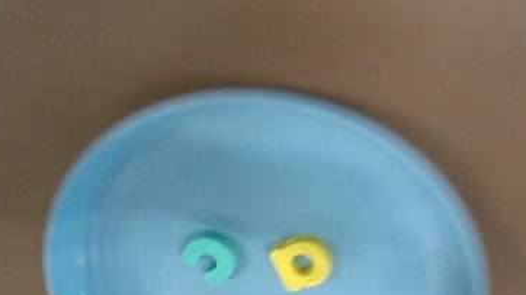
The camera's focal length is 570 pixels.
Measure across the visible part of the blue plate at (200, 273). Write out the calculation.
Physical size ~ 20.4 cm
Opposite edges: (45, 273), (487, 273)
Size in pixels = 487 - 45 = 442 px
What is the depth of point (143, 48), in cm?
23.8
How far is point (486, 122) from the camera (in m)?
0.24
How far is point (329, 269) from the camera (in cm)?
26.8
